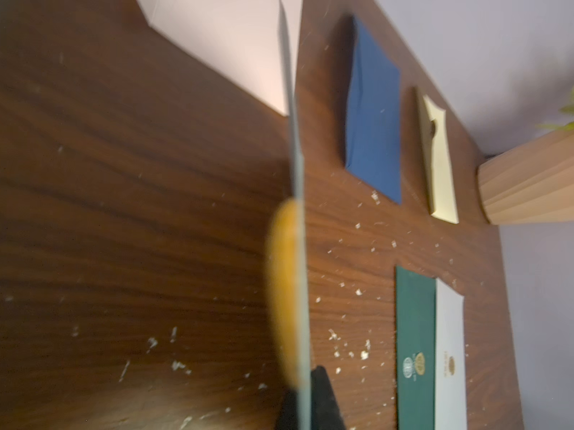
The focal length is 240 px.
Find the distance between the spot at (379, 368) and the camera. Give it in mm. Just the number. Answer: 234
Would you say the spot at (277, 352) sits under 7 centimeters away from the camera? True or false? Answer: false
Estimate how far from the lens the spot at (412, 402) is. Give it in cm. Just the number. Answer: 25.5
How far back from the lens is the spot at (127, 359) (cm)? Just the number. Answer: 12.2
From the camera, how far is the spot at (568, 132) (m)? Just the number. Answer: 0.438
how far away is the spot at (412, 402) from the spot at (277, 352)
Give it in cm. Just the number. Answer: 20.5
